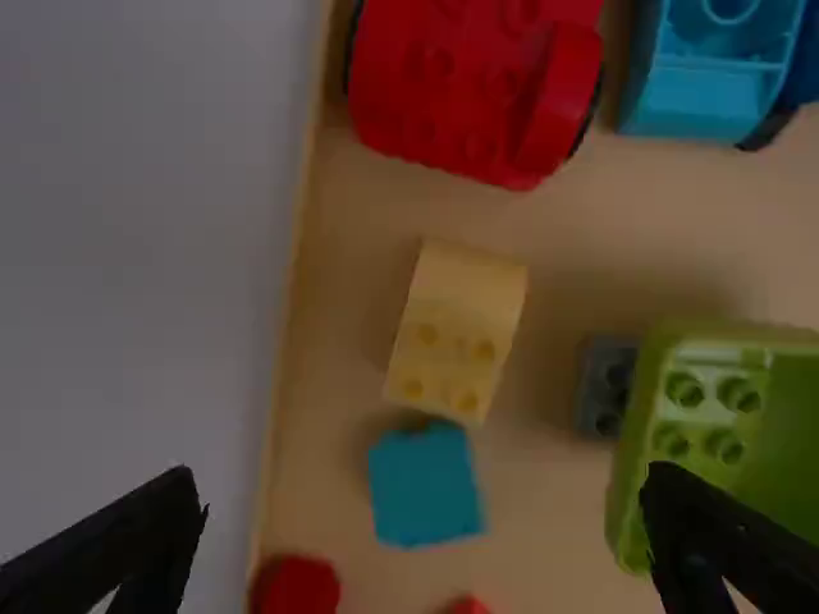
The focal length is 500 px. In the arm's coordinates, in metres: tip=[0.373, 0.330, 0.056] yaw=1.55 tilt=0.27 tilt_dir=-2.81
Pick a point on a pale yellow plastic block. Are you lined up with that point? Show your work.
Pale yellow plastic block: at (467, 293)
Where the gripper would land: (439, 391)
Offset right in the picture ≈ 0.007 m
Offset up in the picture ≈ 0.029 m
Picture right, in the arm's axes = (cos(yaw), sin(yaw)) = (cos(1.55), sin(1.55)) = (0.021, 1.000)
Picture up, in the arm's axes = (-sin(yaw), cos(yaw)) = (-1.000, 0.021)
Move = offset right · picture right + offset up · picture up = 0.007 · (0.021, 1.000) + 0.029 · (-1.000, 0.021) = (-0.029, 0.008) m
Goal = tip + move = (0.373, 0.330) + (-0.029, 0.008) = (0.344, 0.338) m
Distance to move = √((-0.029)² + 0.008²) = 0.030 m
Lined up (within 0.02 m)? 0.030 ≥ 0.02, so no
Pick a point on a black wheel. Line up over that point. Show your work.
Black wheel: at (579, 137)
Where the gripper would land: (439, 391)
Offset right in the picture ≈ 0.035 m
Offset up in the picture ≈ 0.071 m
Picture right, in the arm's axes = (cos(yaw), sin(yaw)) = (cos(1.55), sin(1.55)) = (0.021, 1.000)
Picture up, in the arm's axes = (-sin(yaw), cos(yaw)) = (-1.000, 0.021)
Move = offset right · picture right + offset up · picture up = 0.035 · (0.021, 1.000) + 0.071 · (-1.000, 0.021) = (-0.070, 0.036) m
Goal = tip + move = (0.373, 0.330) + (-0.070, 0.036) = (0.303, 0.366) m
Distance to move = √((-0.070)² + 0.036²) = 0.079 m
Lined up to begin with (within 0.02 m)? 0.079 ≥ 0.02, so no
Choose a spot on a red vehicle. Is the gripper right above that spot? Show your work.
Red vehicle: at (479, 90)
Where the gripper would land: (439, 391)
Offset right in the picture ≈ 0.010 m
Offset up in the picture ≈ 0.081 m
Picture right, in the arm's axes = (cos(yaw), sin(yaw)) = (cos(1.55), sin(1.55)) = (0.021, 1.000)
Picture up, in the arm's axes = (-sin(yaw), cos(yaw)) = (-1.000, 0.021)
Move = offset right · picture right + offset up · picture up = 0.010 · (0.021, 1.000) + 0.081 · (-1.000, 0.021) = (-0.081, 0.012) m
Goal = tip + move = (0.373, 0.330) + (-0.081, 0.012) = (0.292, 0.342) m
Distance to move = √((-0.081)² + 0.012²) = 0.082 m
Lined up (within 0.02 m)? 0.082 ≥ 0.02, so no
